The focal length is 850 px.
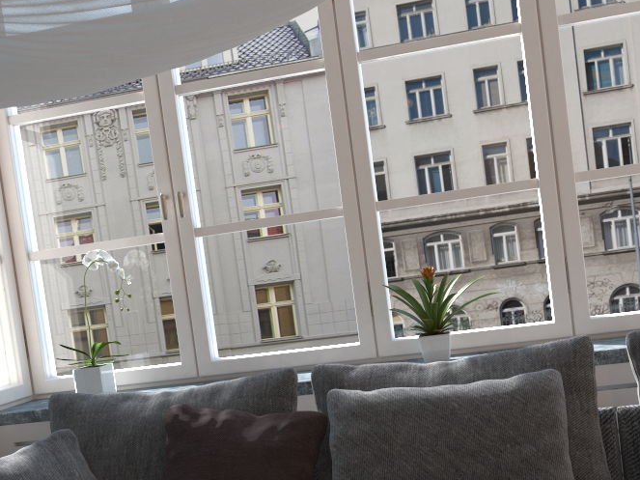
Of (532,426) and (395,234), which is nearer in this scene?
(532,426)

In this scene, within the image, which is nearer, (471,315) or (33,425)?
(33,425)

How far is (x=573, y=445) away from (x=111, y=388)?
1656mm

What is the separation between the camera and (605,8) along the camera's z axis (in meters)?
2.97

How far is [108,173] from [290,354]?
62167mm

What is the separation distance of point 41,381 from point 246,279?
191ft

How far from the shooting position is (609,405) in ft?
8.61

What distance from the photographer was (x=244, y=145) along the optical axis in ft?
201

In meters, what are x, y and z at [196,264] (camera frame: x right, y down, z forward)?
(-0.46, 0.09, 3.20)

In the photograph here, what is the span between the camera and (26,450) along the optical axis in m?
2.43

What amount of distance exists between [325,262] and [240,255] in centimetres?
630

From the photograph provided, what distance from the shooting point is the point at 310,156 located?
60164 millimetres

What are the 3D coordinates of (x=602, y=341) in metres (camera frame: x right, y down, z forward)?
(0.95, 0.34, 2.86)

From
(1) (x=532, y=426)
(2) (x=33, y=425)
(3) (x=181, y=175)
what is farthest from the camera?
(3) (x=181, y=175)

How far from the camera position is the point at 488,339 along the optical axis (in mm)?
3003

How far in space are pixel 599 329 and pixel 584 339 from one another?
0.56m

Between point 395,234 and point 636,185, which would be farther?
point 395,234

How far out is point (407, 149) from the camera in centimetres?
5914

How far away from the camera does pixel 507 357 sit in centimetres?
245

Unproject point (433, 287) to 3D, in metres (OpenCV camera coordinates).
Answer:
(0.39, 0.16, 2.91)

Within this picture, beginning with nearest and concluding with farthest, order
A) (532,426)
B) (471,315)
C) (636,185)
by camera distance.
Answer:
(532,426) < (636,185) < (471,315)

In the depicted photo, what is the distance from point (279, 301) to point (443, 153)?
1527 centimetres

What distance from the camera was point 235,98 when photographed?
201 ft
